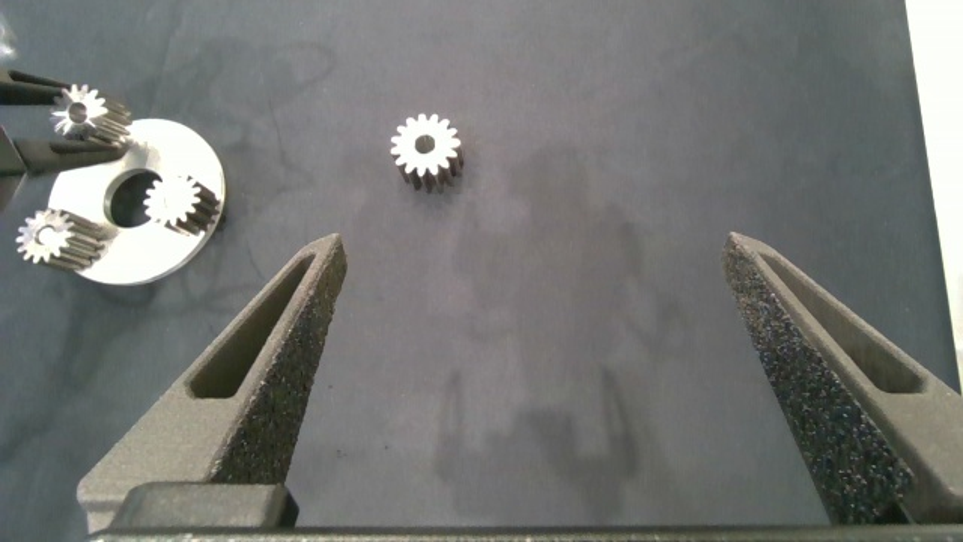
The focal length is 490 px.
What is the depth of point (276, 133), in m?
0.400
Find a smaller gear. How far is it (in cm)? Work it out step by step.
Pixel: (62, 240)
Endpoints: (55, 265), (66, 211)
Span in pixels = √((66 − 55)² + (265 − 211)²) = 55 px
Actual span ≈ 4.1 cm
Distance from the camera = focal length × actual span ÷ span in pixels = 490 × 4.1 ÷ 55 = 36.5 cm
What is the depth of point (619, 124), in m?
0.386
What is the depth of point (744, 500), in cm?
31.5
